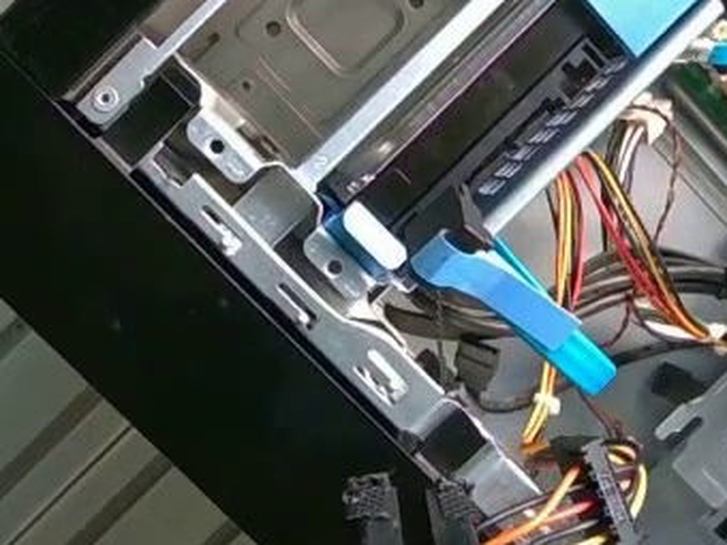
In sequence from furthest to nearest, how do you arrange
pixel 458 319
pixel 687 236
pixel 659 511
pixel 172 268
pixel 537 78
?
1. pixel 687 236
2. pixel 659 511
3. pixel 458 319
4. pixel 537 78
5. pixel 172 268

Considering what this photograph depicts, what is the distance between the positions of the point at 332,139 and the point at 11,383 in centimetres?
22.9

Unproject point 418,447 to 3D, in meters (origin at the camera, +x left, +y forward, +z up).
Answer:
(-0.012, 0.186, -0.037)

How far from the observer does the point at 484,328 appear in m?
0.288

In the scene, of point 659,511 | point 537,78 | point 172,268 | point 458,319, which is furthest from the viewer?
point 659,511

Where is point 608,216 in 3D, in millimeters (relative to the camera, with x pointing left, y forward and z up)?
(-82, 285, 19)

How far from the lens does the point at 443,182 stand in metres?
0.192

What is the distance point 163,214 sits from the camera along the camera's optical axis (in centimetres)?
16.7

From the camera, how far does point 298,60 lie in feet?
1.096

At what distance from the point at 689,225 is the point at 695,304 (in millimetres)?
33

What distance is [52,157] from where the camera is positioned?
0.537 ft

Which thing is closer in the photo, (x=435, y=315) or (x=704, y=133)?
(x=435, y=315)

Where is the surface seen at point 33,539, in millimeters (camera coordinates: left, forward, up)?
(140, 363, -113)

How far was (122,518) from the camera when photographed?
1.197ft

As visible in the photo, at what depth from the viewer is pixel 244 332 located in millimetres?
172

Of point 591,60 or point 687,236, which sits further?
point 687,236

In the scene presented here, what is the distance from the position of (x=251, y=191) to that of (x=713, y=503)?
219mm

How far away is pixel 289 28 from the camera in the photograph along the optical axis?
1.089 ft

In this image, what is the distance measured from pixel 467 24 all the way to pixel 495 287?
0.068 m

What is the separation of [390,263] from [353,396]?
0.095 ft

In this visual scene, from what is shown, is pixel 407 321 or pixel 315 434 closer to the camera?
pixel 315 434

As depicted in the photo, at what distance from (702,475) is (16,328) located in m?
0.272

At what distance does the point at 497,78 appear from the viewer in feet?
0.621
